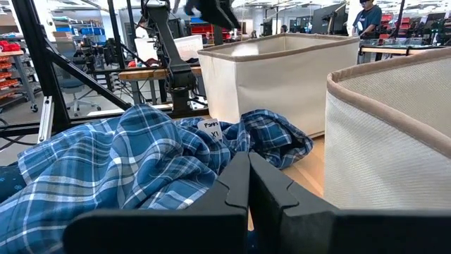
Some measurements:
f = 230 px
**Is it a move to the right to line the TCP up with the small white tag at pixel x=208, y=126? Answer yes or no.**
No

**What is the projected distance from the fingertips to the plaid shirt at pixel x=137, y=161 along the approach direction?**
Depth-wise, along the approach, the plaid shirt at pixel x=137, y=161 lies in front of the fingers by 9.0 cm.

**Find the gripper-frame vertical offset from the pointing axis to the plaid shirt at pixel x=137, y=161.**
The up/down offset of the plaid shirt at pixel x=137, y=161 from the tool axis, in the end effector's frame, is 4.7 cm down.

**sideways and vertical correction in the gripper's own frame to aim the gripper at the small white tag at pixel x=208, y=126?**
The alignment correction needed for the small white tag at pixel x=208, y=126 in the gripper frame is 3.8 cm to the left and 6.4 cm down.

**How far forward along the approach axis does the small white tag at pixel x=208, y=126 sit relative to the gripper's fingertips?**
The remaining forward travel before the fingers are even with the small white tag at pixel x=208, y=126 is 22.8 cm.

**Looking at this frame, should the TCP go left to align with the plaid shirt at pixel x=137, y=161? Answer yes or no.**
Yes

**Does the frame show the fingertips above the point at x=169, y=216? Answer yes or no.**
Yes.

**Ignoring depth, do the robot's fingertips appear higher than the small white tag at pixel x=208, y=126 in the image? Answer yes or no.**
No.

